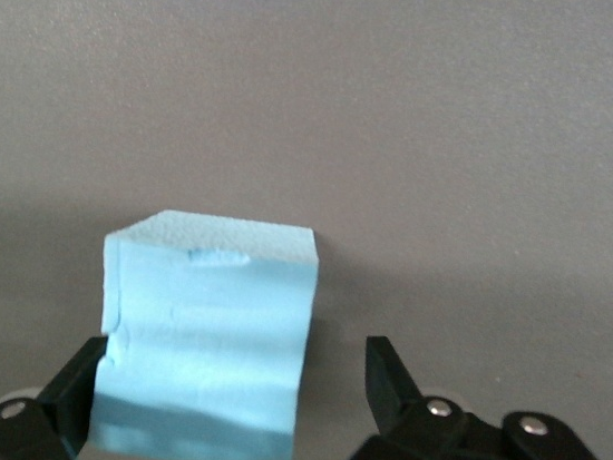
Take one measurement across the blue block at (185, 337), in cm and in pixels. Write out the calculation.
True size ≈ 5.6 cm
Edges: (102, 327), (303, 352)
Size in pixels = sqrt((303 - 102)^2 + (352 - 327)^2) = 203 px
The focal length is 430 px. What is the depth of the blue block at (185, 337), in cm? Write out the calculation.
Depth = focal length * true size / size in pixels = 430 * 5.6 / 203 = 11.9 cm
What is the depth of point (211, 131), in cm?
16.4
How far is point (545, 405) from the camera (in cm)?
17.0
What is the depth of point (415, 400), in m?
0.11
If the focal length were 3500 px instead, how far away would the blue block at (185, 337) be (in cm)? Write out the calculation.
Depth = focal length * true size / size in pixels = 3500 * 5.6 / 203 = 96.6 cm
